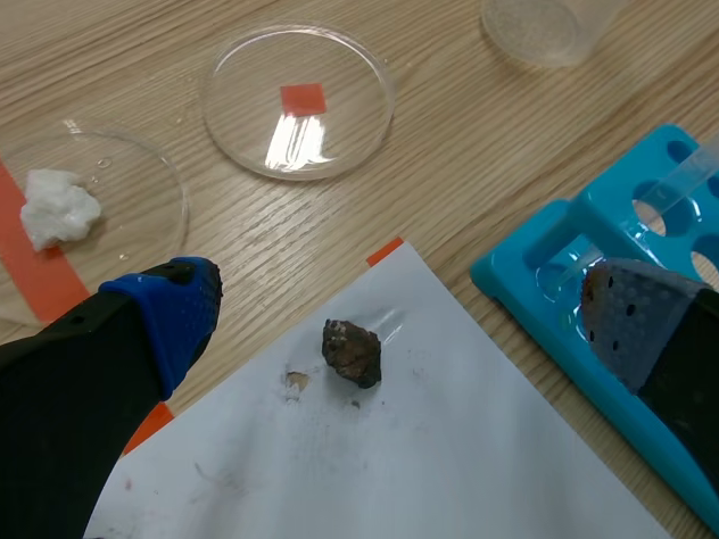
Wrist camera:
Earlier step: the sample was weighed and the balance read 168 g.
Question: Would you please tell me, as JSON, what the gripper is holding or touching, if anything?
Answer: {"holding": null, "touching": null}

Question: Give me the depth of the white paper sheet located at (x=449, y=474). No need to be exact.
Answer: 0.16 m.

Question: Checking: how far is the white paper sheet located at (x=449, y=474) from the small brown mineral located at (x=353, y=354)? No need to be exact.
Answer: 0.06 m.

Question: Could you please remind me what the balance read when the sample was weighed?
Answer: It read 168 g.

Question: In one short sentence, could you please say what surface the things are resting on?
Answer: They are on a light wood-grain tabletop.

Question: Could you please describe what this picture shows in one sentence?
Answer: A gripper's two fingers are open above a small dark brown lump on white paper, with clear round dishes, one holding a white clump, and a blue rack nearby.

